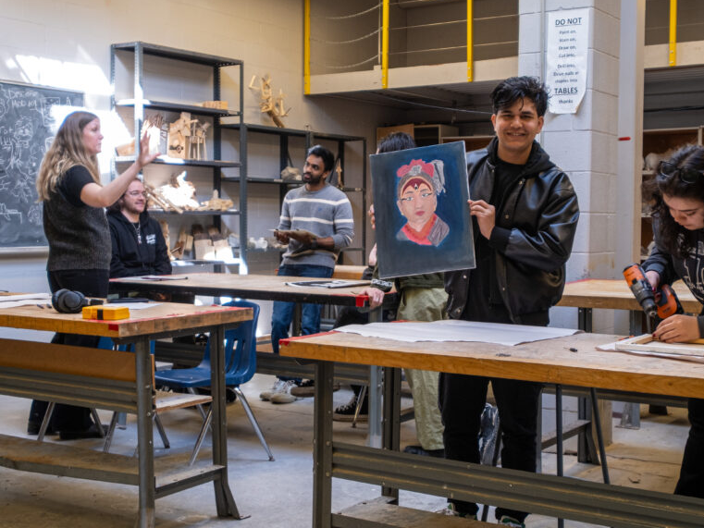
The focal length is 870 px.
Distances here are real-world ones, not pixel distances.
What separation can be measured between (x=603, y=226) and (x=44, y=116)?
13.3 ft

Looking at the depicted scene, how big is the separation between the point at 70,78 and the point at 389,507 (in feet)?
16.3

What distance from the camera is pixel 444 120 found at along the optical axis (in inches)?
422

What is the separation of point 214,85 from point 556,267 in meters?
5.79

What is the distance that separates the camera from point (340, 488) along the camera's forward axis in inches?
151

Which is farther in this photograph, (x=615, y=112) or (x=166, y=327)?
(x=615, y=112)

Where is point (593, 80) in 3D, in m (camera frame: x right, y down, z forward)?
(1.26, -0.95, 4.51)

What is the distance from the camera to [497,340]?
2359 millimetres

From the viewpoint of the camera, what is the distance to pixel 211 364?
132 inches

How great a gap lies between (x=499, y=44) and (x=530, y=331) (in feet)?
25.4

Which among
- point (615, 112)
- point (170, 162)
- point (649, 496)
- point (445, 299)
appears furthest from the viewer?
point (170, 162)

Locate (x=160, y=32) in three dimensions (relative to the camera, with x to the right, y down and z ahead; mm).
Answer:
(-1630, -1968, 7378)

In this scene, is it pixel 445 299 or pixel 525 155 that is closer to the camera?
pixel 525 155

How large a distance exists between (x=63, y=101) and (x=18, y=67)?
401 millimetres

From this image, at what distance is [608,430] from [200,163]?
164 inches

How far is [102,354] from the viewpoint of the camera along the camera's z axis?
3.30m

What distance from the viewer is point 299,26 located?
8973mm

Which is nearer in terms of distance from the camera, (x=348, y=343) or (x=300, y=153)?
(x=348, y=343)

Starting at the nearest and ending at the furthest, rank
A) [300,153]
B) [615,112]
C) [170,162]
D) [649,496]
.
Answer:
1. [649,496]
2. [615,112]
3. [170,162]
4. [300,153]

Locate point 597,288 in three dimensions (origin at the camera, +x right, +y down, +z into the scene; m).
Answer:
(1.18, 0.12, 4.19)

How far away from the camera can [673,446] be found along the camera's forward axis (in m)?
4.63

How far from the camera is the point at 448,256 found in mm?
2597

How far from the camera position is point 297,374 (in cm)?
455
